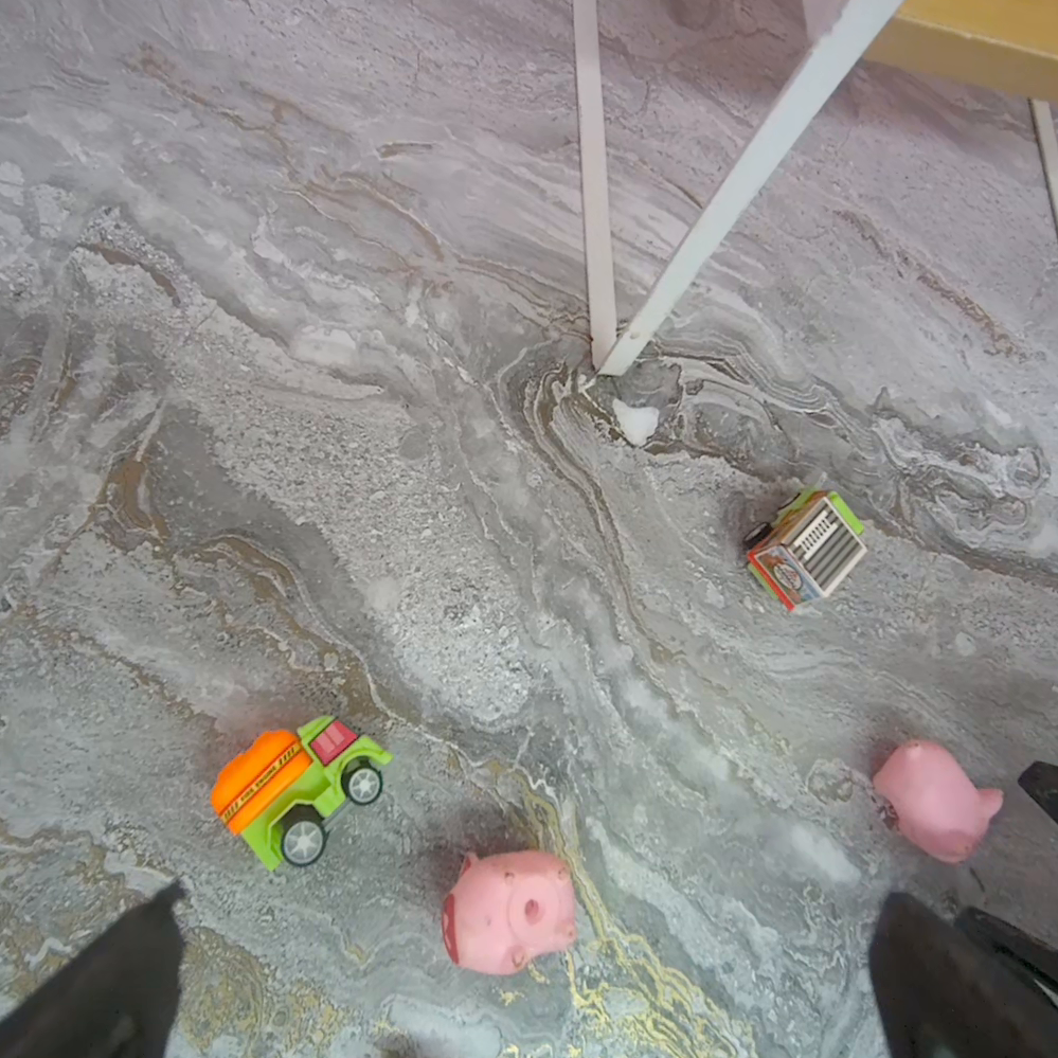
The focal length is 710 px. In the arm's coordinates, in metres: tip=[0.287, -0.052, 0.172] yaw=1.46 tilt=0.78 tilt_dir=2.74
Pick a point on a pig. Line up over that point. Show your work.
Pig: pixel (508, 912)
Where the gripper would land: (399, 812)
Gap right in the image: about 0.031 m
Gap up in the image: about -0.026 m
Image right, in the arm's axes = (cos(yaw), sin(yaw)) = (cos(1.46), sin(1.46)) = (0.111, 0.994)
Image up, in the arm's axes = (-sin(yaw), cos(yaw)) = (-0.994, 0.111)
Move = gap right * image right + gap up * image up = 0.031 * (0.111, 0.994) + (-0.026) * (-0.994, 0.111) = (0.029, 0.028) m
New position = tip + move = (0.287, -0.052) + (0.029, 0.028) = (0.316, -0.024) m
Distance to move = sqrt(0.029^2 + 0.028^2) = 0.040 m
Lined up to begin with (within 0.02 m)? 0.040 >= 0.02, so no
